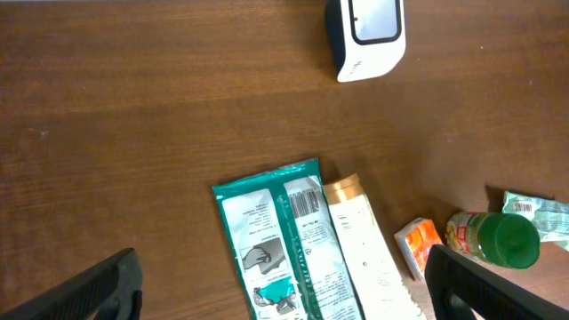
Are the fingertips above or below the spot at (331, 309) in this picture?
above

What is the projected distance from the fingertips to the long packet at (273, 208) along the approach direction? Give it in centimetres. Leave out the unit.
23.0

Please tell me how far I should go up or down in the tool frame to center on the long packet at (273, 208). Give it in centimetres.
down 14.2

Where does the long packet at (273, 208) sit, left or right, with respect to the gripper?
left

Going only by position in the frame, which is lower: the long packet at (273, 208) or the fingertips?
the fingertips

